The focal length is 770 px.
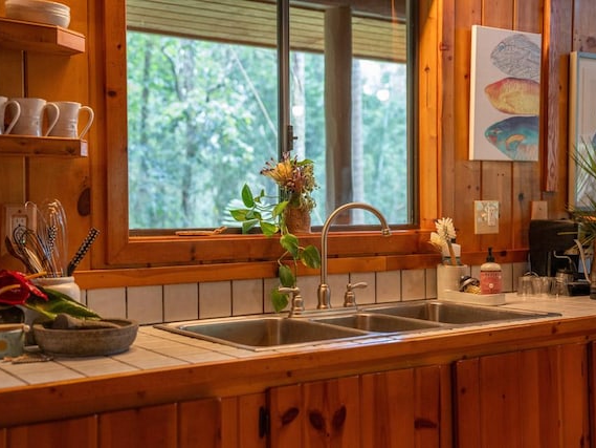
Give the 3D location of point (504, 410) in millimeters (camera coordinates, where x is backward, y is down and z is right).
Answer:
(-2023, 492, 545)

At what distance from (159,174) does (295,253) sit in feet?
3.96

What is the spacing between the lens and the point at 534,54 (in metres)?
2.90

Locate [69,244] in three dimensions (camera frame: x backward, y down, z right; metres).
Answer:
(-2.02, 0.06, -0.60)

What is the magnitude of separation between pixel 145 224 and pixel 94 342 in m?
0.77

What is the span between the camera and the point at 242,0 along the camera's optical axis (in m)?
2.58

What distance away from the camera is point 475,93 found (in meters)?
2.77

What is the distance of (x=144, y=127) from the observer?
3379mm

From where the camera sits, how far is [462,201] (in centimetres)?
277

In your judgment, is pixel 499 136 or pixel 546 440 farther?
pixel 499 136

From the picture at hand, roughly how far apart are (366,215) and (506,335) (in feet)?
2.89

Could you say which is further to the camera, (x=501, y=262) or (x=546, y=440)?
(x=501, y=262)

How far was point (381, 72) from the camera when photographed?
2860 mm

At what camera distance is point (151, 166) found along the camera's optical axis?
10.6 feet

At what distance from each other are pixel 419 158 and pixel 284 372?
1358 mm

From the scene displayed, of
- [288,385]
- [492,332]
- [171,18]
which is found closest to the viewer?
[288,385]

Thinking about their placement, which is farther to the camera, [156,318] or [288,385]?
[156,318]

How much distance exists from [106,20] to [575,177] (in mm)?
1907

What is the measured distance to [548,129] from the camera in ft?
9.70

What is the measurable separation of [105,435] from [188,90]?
94.8 inches

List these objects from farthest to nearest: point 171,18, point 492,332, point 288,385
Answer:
point 171,18
point 492,332
point 288,385

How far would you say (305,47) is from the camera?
268 centimetres

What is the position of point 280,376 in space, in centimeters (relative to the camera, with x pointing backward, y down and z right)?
(-166, 33, -4)
